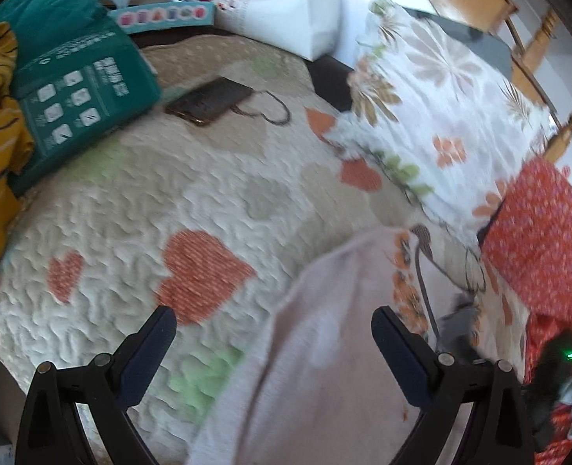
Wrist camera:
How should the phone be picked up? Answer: Grip it gently by its edges, avoid pressing on the screen, and watch the cord beside it.
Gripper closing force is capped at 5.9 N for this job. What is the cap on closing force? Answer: 5.9 N
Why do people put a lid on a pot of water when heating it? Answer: A lid traps heat and steam, so the water boils sooner.
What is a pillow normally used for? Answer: It is normally used to support the head while resting or sleeping.
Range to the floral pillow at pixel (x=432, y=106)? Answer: 0.351 m
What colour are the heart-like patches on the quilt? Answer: They are a rusty reddish-orange.
